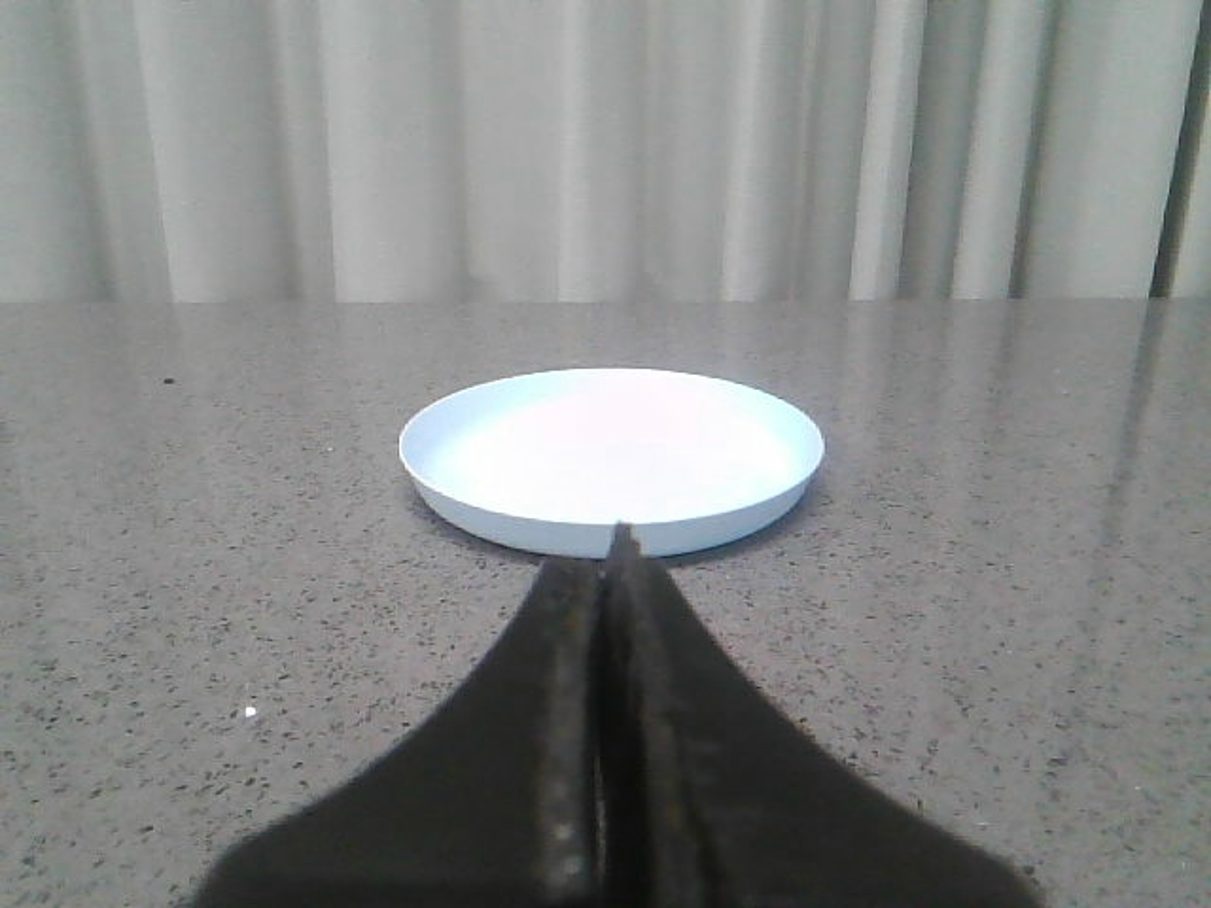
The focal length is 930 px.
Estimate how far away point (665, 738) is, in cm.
7.8
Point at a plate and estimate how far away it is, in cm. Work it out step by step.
Location: (536, 462)
Edge pixels: (403, 463), (818, 463)
Size in the image = 818 - 403 = 415 px
Real size ≈ 17.3 cm
Distance = focal length × real size / size in the image = 930 × 17.3 / 415 = 38.8 cm
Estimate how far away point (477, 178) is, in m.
0.73
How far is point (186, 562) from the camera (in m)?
0.34
